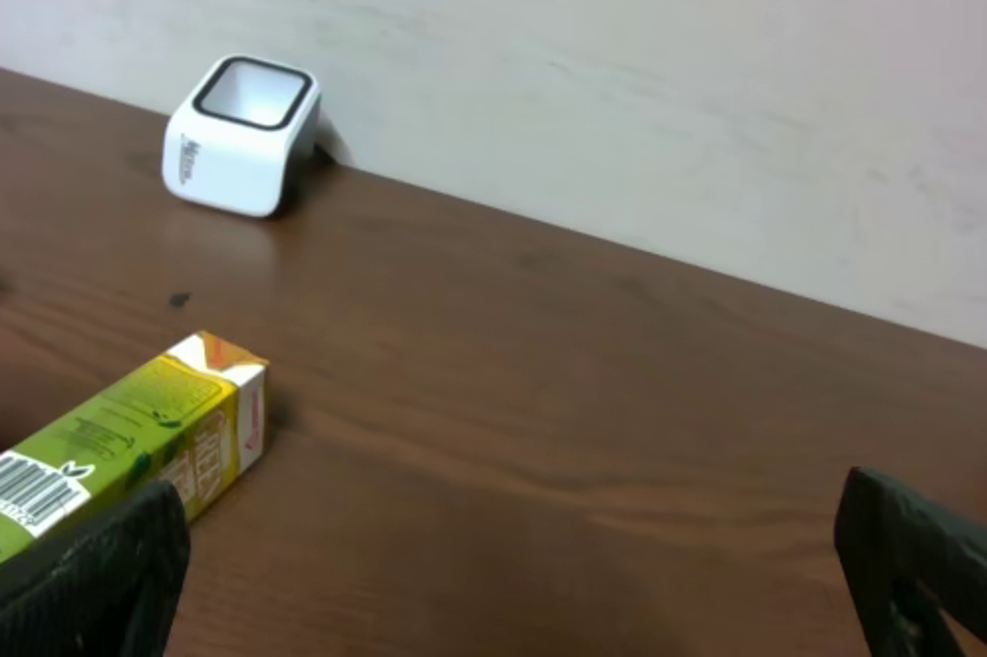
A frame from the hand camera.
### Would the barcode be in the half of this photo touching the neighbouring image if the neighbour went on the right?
no

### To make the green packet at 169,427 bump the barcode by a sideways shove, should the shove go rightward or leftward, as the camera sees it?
leftward

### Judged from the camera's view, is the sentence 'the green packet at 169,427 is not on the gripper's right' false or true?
true

